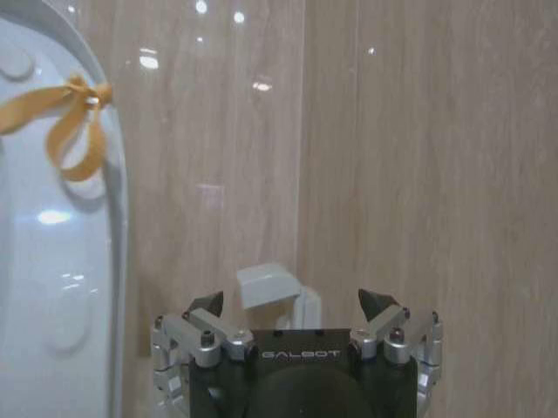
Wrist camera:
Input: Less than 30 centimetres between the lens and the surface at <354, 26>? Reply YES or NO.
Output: NO
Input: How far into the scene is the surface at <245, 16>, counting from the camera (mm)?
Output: 658
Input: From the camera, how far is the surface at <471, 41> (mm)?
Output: 250
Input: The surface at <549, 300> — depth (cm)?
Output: 18.2
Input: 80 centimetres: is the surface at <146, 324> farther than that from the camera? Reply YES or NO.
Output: NO
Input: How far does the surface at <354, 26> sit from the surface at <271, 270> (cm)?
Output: 34.9
